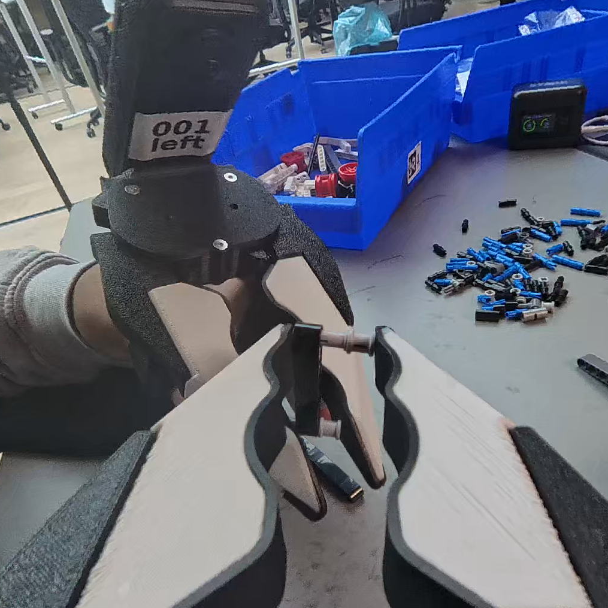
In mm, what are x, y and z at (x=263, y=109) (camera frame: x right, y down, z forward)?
(-43, -218, 612)

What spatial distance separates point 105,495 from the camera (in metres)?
0.078

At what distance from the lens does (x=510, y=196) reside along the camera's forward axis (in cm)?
48.5

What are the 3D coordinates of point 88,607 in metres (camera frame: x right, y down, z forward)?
(-0.028, 0.040, 0.060)

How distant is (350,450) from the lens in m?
0.174

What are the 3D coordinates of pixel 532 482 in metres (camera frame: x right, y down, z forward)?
(0.039, 0.031, 0.076)

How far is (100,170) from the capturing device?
347.3 centimetres

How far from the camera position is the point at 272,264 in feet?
0.706

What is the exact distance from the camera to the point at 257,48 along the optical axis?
18.4 cm

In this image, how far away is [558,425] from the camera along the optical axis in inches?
9.67

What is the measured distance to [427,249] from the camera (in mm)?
431

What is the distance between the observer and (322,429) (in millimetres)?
163
